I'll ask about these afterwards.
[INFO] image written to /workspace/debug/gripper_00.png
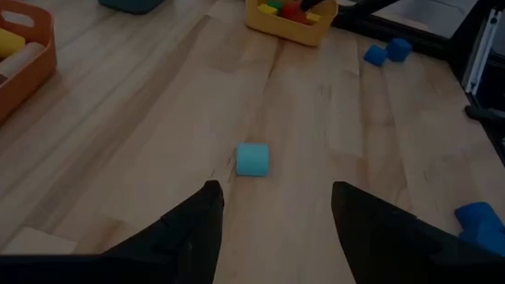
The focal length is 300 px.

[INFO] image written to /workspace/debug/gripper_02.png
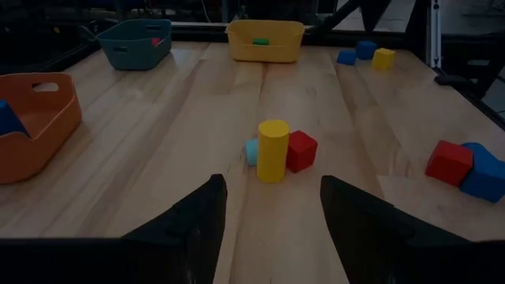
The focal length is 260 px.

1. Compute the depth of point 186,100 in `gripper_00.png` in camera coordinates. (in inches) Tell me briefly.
Point 186,100 in `gripper_00.png` sits about 13.5 in away.
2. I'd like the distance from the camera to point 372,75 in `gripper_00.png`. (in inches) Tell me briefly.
I'd say 18.9 in.
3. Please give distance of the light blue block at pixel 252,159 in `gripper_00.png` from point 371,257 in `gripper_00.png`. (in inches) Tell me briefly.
The distance is about 8.1 in.
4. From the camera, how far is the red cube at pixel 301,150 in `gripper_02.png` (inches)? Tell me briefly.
About 10.1 in from the camera.
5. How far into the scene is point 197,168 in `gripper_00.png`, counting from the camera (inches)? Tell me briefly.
About 11.1 in from the camera.
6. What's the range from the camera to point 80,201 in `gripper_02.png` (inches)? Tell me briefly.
That's 9.5 in.
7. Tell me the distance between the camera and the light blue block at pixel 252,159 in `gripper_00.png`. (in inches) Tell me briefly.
Roughly 11.1 in from the viewpoint.
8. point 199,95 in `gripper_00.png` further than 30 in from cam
no
